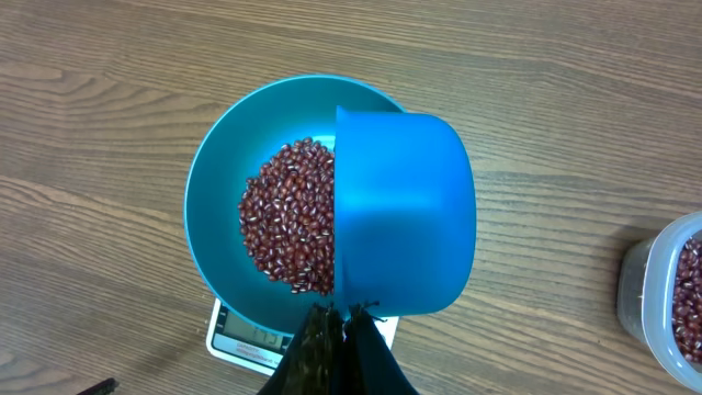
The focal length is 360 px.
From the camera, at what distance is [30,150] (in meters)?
0.368

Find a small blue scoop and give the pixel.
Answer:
(406,209)

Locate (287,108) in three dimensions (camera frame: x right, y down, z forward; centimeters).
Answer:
(-4.5, -6.5, 26.4)

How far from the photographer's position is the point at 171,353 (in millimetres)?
321

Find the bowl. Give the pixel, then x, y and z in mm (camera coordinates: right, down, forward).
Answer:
(219, 209), at (-95, 10, 262)

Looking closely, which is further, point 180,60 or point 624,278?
point 180,60

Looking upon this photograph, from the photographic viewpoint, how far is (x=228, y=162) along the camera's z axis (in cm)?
26.4

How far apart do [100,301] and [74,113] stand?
19.6 cm

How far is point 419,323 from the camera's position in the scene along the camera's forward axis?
303mm

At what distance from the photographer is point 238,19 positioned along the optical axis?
1.201 feet

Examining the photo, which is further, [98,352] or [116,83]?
[116,83]

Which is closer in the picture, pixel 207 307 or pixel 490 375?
pixel 490 375

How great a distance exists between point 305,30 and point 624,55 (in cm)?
29.8

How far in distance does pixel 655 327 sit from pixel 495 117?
0.634ft

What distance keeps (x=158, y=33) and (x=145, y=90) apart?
64mm

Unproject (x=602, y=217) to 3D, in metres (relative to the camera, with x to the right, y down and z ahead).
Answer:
(0.217, 0.019, 0.300)

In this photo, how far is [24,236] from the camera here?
354 millimetres

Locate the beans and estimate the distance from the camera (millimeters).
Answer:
[287, 214], 266 millimeters

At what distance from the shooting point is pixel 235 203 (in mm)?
277

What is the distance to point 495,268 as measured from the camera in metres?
0.303
